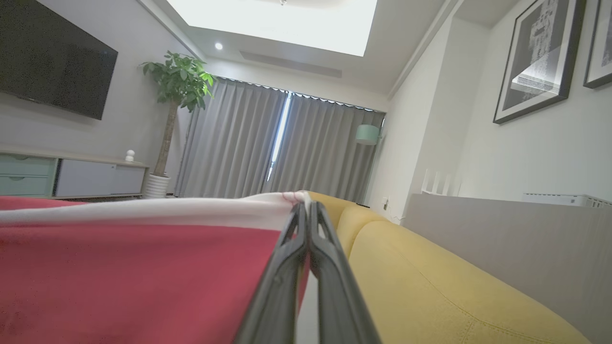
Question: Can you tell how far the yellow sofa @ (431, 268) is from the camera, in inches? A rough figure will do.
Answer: approximately 23 inches

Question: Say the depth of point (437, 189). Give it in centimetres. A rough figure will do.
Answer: approximately 154 centimetres

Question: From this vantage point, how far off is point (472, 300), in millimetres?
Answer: approximately 407 millimetres

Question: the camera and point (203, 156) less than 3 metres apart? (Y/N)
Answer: N

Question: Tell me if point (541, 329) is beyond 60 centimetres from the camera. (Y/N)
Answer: N

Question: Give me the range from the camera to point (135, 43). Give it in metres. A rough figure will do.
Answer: approximately 2.49 metres

